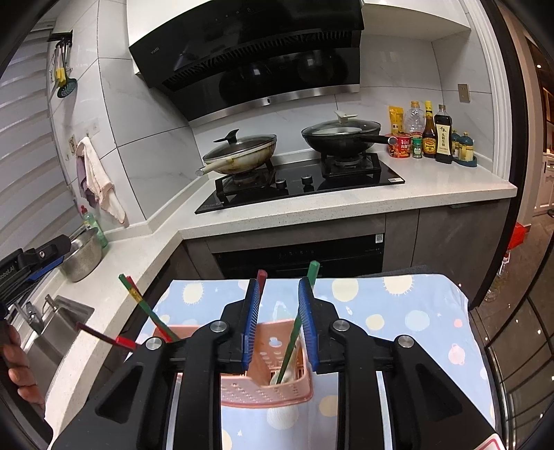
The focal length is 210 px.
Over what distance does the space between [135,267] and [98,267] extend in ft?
0.870

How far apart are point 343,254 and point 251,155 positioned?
1.575ft

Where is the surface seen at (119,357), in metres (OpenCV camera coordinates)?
(-0.391, 0.309, 0.351)

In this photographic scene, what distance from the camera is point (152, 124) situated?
726 millimetres

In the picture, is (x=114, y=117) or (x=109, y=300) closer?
(x=109, y=300)

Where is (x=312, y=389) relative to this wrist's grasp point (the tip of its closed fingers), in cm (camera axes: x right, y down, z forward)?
(4.9, 19.3, 12.0)

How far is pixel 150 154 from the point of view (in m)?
0.732

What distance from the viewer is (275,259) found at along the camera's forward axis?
0.728m

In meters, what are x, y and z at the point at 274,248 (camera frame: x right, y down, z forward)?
(-0.012, 0.053, 0.702)

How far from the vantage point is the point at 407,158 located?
0.826m

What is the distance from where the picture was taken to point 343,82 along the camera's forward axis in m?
0.781

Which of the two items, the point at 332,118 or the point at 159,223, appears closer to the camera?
the point at 159,223

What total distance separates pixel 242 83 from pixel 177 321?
0.961 m

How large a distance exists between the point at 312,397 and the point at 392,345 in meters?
0.263

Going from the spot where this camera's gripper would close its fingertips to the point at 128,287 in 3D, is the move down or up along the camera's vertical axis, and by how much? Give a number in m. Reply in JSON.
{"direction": "down", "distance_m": 0.029}

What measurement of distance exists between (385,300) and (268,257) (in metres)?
0.444

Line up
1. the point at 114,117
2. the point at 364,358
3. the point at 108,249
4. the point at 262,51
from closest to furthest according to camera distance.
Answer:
the point at 364,358 < the point at 114,117 < the point at 262,51 < the point at 108,249

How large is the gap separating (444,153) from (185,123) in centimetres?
130.1

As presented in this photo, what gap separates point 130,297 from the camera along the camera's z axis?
0.436 meters

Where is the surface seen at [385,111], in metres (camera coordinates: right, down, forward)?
(0.559, -0.630, 0.885)

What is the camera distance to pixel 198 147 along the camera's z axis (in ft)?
3.645

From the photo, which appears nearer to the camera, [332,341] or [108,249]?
[332,341]

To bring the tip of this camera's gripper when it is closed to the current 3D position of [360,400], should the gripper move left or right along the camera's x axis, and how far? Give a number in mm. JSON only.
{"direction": "right", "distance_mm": 21}

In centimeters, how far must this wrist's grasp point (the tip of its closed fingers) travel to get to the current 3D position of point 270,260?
60.7

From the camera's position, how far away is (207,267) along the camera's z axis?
78.7 centimetres

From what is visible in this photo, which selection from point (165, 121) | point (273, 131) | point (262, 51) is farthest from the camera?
point (273, 131)

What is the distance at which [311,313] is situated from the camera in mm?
87
